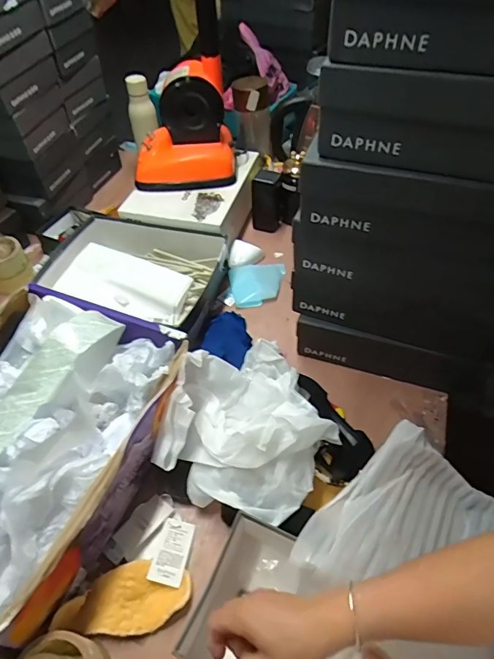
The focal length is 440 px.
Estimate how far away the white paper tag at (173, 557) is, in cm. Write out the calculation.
Edges: (183, 521), (162, 585)
Real size ≈ 8.9 cm
Size in pixels = √((183 − 162)² + (585 − 521)²) = 67 px
Distance from the camera = focal length × real size / size in pixels = 440 × 8.9 / 67 = 58.4 cm
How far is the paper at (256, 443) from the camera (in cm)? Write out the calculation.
Edges: (259, 339), (206, 506)
Real size ≈ 24.1 cm
Size in pixels = √((259 − 206)² + (506 − 339)²) = 175 px
Distance from the camera = focal length × real size / size in pixels = 440 × 24.1 / 175 = 60.6 cm
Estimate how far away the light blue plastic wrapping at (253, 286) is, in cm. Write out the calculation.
Edges: (228, 274), (285, 274)
Real size ≈ 11.6 cm
Size in pixels = 285 − 228 = 57 px
Distance from the camera = focal length × real size / size in pixels = 440 × 11.6 / 57 = 89.5 cm
